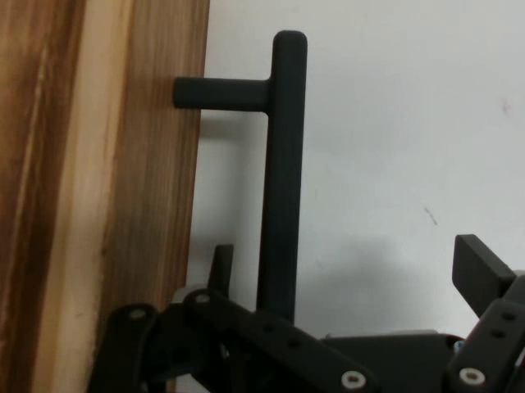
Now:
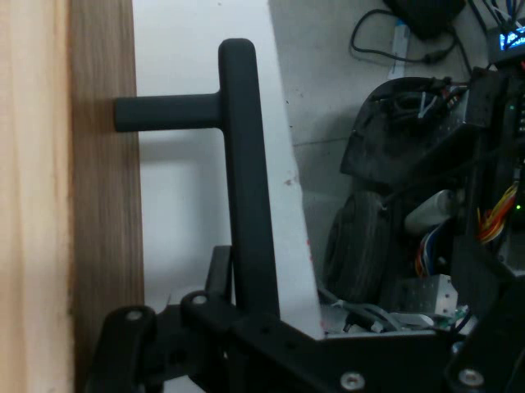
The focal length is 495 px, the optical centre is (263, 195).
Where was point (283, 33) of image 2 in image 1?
out of view
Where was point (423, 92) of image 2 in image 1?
out of view
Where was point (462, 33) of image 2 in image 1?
out of view
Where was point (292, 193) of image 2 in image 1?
out of view
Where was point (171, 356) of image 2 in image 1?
moved
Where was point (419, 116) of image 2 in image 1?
out of view
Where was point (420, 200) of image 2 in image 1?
out of view
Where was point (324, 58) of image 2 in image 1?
out of view
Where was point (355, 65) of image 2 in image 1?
out of view
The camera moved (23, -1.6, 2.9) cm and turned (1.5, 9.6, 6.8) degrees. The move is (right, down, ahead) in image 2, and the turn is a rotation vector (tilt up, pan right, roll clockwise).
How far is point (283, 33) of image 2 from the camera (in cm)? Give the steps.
In image 1: out of view, so can't triangulate
Depth ≈ 85.0 cm
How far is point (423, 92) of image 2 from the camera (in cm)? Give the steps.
In image 1: out of view, so can't triangulate
Depth ≈ 68.9 cm
